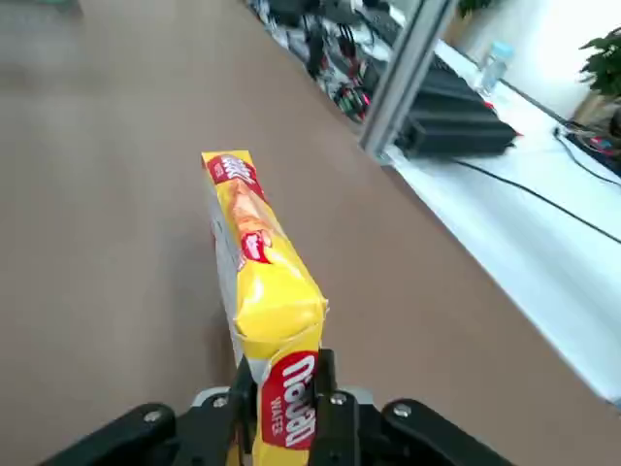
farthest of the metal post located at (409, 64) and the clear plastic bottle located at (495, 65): clear plastic bottle
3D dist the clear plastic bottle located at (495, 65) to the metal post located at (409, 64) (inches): 28.9
